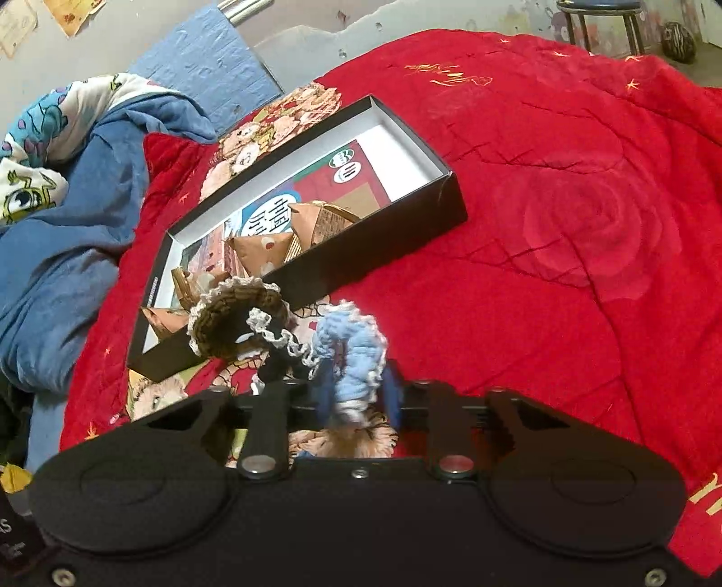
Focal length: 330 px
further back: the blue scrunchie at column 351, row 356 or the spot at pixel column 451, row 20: the spot at pixel column 451, row 20
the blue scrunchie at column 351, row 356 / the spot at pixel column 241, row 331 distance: 4.7in
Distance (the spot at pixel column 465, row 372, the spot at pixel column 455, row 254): 3.1in
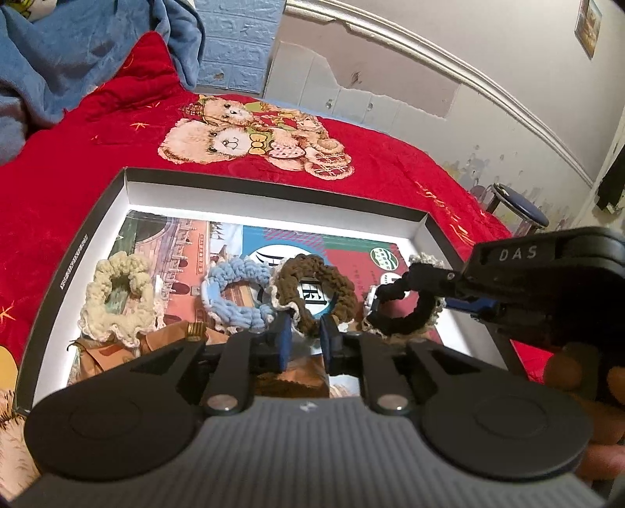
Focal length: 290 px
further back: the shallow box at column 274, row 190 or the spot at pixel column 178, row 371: the shallow box at column 274, row 190
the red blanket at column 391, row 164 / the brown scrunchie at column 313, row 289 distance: 15.4in
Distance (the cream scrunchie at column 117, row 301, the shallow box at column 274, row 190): 6.5in
